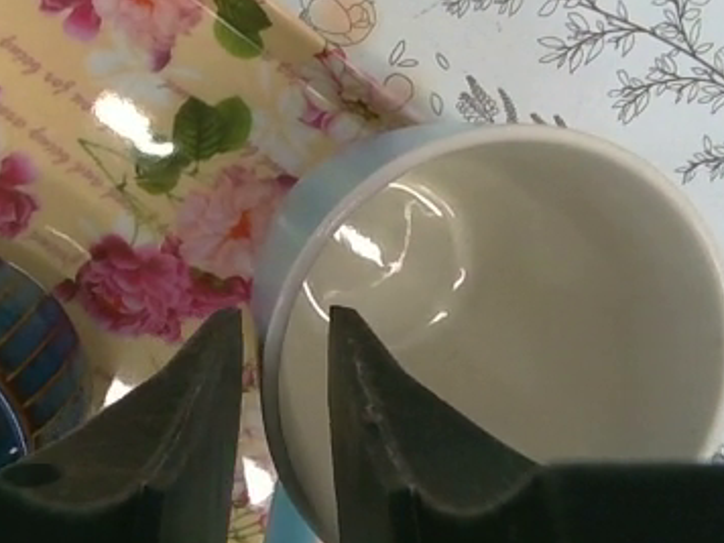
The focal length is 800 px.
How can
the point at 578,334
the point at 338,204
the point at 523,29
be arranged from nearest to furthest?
the point at 338,204
the point at 578,334
the point at 523,29

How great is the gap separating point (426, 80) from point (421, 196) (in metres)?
0.04

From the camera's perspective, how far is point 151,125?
0.709ft

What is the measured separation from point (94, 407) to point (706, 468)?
216 mm

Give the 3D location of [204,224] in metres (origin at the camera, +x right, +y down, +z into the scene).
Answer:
(-0.045, -0.013, 0.224)

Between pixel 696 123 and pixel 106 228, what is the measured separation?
0.582 feet

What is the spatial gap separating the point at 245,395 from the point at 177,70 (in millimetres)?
97

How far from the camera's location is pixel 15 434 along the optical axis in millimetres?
164

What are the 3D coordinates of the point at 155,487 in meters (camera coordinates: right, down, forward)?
(-0.017, 0.018, 0.067)

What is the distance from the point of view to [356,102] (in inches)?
8.67

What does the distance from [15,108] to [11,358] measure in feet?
0.26

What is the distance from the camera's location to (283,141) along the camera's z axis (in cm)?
22.4

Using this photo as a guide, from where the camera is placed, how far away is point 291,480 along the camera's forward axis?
13.3cm

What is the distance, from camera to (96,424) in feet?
0.29

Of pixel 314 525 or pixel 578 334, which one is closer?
pixel 314 525

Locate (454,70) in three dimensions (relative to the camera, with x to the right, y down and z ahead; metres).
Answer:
(0.026, -0.058, 0.231)

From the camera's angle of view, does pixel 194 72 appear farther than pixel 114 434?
Yes

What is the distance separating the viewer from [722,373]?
14.4 cm

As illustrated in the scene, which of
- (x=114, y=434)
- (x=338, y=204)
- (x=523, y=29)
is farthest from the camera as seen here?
(x=523, y=29)

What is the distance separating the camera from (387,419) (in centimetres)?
9.2

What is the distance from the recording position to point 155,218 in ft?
0.73

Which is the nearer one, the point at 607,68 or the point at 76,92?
the point at 76,92
